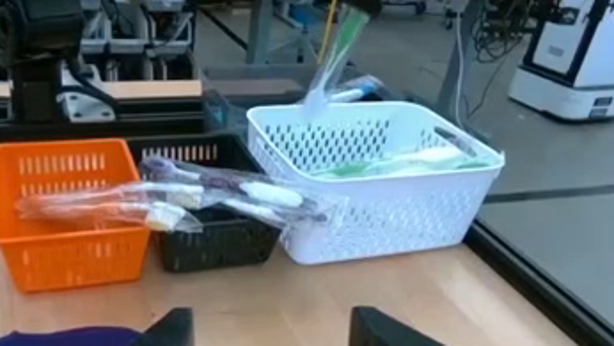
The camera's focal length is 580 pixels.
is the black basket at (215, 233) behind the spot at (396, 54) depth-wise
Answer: no
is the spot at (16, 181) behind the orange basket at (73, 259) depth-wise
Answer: yes
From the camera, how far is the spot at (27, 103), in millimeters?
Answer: 576
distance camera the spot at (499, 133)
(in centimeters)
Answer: 334.3
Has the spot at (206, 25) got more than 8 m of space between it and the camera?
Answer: no
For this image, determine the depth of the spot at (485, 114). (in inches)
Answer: 141.0
